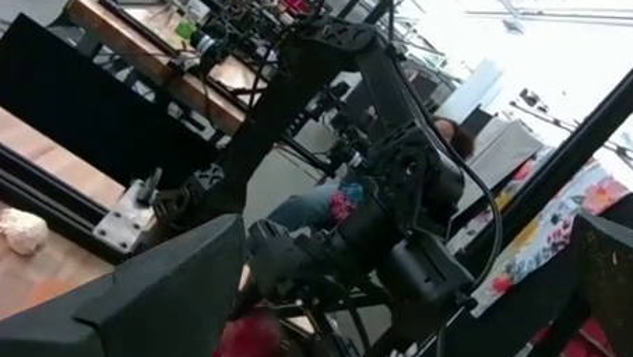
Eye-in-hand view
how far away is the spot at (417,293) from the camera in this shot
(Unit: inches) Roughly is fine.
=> 15
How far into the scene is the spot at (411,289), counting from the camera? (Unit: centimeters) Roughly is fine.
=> 37
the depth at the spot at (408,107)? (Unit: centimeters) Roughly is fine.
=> 44
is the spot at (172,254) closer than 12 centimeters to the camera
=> Yes
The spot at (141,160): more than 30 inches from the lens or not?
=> Yes
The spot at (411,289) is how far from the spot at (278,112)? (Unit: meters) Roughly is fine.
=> 0.30
